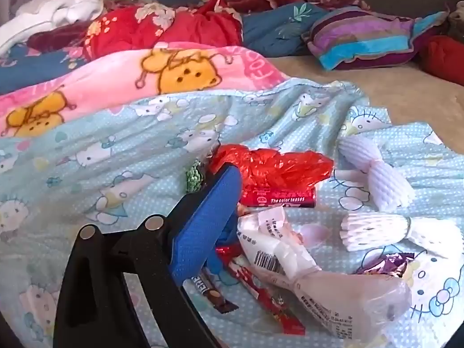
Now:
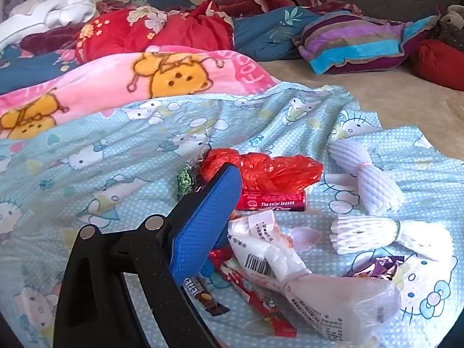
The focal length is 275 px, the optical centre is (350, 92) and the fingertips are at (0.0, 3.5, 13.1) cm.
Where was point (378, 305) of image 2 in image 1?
[388, 302]
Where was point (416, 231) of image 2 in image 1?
[427, 228]
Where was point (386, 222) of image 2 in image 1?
[397, 219]
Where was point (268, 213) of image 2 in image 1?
[278, 209]
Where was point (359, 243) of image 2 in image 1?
[369, 240]
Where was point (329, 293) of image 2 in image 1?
[339, 291]
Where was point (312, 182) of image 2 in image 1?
[322, 178]
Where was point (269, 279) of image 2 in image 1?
[279, 276]
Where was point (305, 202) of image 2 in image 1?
[316, 198]
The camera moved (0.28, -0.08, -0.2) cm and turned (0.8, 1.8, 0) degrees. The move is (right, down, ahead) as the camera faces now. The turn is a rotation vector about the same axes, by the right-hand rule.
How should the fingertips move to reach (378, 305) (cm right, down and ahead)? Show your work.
Same point in image 1: (388, 302)
Lens distortion: too large to triangulate
Depth ~ 14.3 cm
Right of the camera ~ 1.9 cm
Down from the camera ~ 14.3 cm
Offset = (right, down, depth) - fingertips = (1.9, 14.3, 14.3) - (0.0, 3.5, 13.1) = (1.9, 10.8, 1.2) cm
Would closing now pinch that exact spot? no
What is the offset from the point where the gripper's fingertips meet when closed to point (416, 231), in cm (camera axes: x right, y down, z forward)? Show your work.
Same point in image 1: (427, 228)
Lens distortion: too large to triangulate
Depth ~ 26.2 cm
Right of the camera ~ 7.2 cm
Down from the camera ~ 15.0 cm
Offset = (right, down, depth) - fingertips = (7.2, 15.0, 26.2) - (0.0, 3.5, 13.1) = (7.2, 11.5, 13.1) cm
Would closing now pinch that exact spot? no
